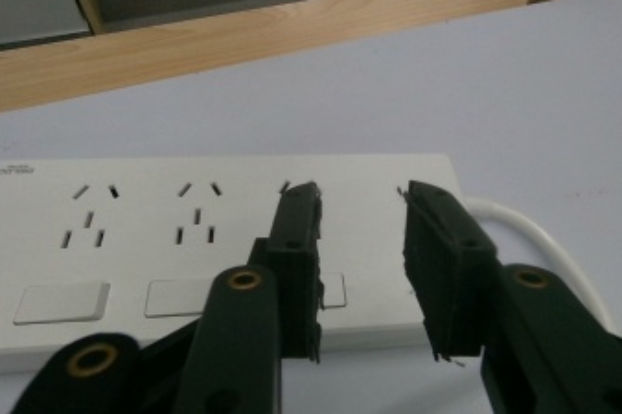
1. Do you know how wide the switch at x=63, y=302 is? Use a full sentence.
The switch at x=63, y=302 is roughly 0.5 inches across.
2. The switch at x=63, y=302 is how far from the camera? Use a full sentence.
The switch at x=63, y=302 lies at roughly 5.6 inches from the camera.
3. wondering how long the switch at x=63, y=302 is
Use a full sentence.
The span of the switch at x=63, y=302 along its longest direction is 1.2 inches.
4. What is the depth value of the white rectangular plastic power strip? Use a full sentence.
The camera sees the white rectangular plastic power strip at a depth of 6.3 inches.
